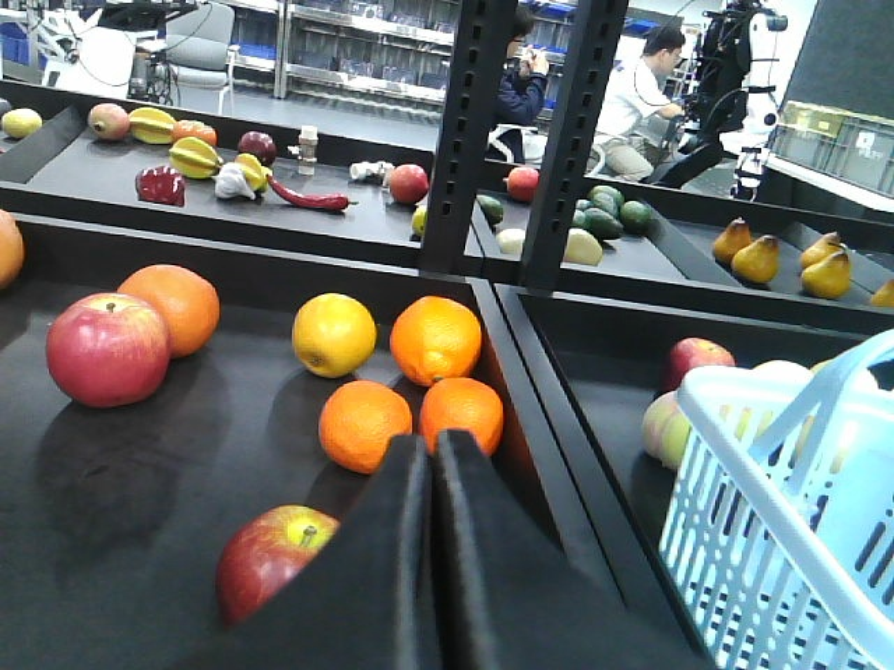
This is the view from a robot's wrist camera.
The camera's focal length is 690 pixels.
Quick one: in the image, is the handle down or up from the basket @ (777, 547)?
Up
What horizontal direction in the frame should the basket @ (777, 547) be shifted so that it lines up with the gripper?
Left
are my fingertips left of the handle? True or false?
True
